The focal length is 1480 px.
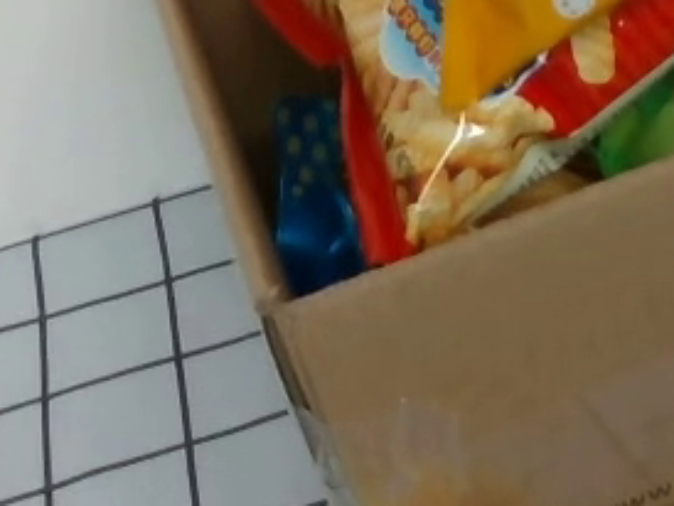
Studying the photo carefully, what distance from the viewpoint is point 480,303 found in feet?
1.108

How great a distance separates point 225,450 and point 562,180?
0.533ft

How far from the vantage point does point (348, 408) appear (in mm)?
349

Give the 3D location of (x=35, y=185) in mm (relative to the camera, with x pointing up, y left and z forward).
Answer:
(26, 115, 583)

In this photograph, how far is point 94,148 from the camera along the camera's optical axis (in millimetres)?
578

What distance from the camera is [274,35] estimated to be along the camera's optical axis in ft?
1.728

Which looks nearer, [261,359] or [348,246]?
[348,246]

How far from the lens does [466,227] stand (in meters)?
0.392

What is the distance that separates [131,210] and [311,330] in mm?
284

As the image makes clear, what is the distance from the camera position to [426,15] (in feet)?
1.317

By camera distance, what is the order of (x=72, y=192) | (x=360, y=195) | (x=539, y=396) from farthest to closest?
(x=72, y=192), (x=360, y=195), (x=539, y=396)

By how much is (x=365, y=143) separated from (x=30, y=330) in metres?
0.203

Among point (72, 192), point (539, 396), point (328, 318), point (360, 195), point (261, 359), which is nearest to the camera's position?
point (328, 318)

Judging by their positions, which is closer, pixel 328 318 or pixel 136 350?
pixel 328 318

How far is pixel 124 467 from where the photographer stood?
0.512m

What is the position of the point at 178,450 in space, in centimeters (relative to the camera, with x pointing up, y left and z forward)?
(-6.6, 5.3, 51.1)

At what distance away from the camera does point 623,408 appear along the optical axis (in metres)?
0.384

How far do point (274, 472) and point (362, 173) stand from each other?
13.1 cm

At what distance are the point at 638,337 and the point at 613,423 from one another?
33mm

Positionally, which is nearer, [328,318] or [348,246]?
[328,318]

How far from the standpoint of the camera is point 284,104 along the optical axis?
1.548 ft

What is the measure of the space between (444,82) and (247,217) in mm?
59

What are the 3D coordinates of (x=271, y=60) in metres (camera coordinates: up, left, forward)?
(0.069, 0.023, 0.532)
